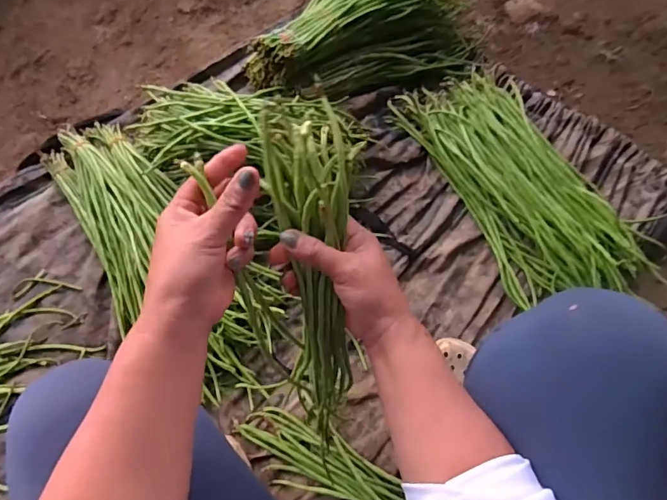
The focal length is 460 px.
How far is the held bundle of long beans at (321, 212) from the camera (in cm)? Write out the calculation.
Edge pixels: (286, 104), (326, 436)
True size ≈ 31.4 cm
Size in pixels = √((326 − 286)² + (436 − 104)²) = 334 px
Depth = focal length × true size ÷ size in pixels = 460 × 31.4 ÷ 334 = 43.2 cm
